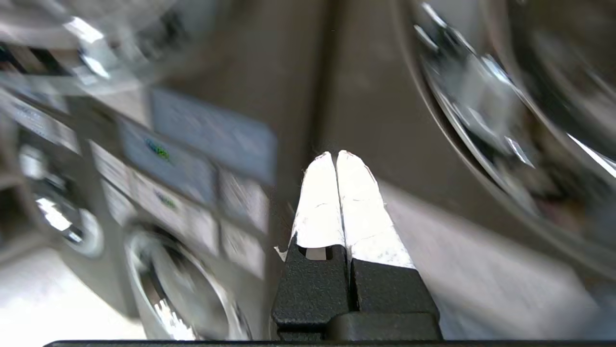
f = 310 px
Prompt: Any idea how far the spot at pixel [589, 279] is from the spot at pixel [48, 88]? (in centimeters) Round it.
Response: approx. 113 cm

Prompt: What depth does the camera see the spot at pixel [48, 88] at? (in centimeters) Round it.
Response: approx. 82 cm

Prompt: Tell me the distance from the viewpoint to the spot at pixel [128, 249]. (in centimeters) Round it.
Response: approx. 98 cm

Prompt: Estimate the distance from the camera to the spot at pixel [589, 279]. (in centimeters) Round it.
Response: approx. 28 cm

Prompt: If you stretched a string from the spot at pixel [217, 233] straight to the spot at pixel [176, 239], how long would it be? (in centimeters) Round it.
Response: approx. 17 cm

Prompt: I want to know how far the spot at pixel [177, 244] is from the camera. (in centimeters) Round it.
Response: approx. 77 cm

